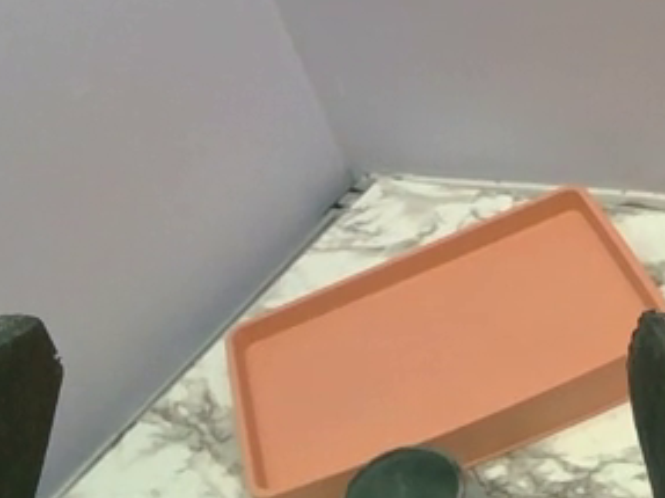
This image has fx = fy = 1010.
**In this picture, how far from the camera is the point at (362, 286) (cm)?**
~90.1 centimetres.

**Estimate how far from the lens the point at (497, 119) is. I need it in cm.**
~95.6 centimetres.

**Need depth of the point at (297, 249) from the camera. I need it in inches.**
~42.1 inches.

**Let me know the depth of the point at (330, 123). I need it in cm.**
~112.5 centimetres.

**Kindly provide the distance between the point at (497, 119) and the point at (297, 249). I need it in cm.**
~25.6 centimetres.

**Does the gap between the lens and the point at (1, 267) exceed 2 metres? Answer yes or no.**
No.

